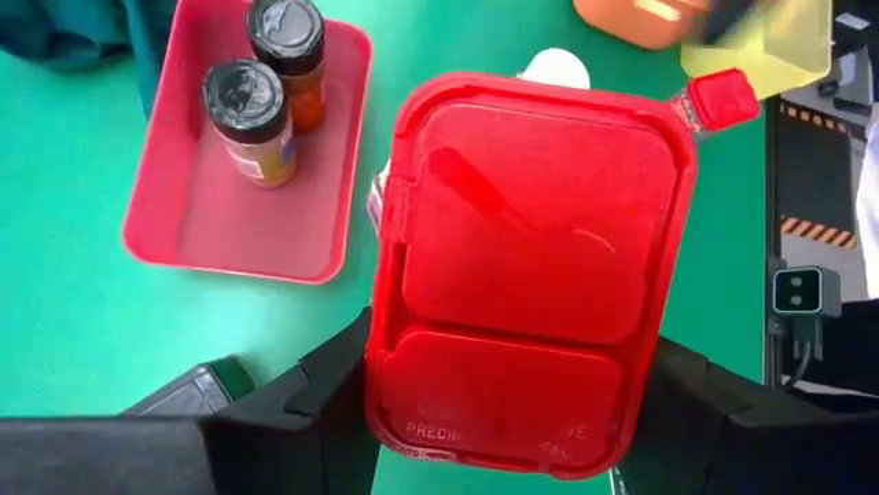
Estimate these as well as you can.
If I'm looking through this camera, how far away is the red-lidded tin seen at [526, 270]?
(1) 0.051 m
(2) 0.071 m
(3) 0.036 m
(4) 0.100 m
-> (2) 0.071 m
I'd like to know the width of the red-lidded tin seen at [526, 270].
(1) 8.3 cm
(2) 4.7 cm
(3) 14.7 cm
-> (2) 4.7 cm
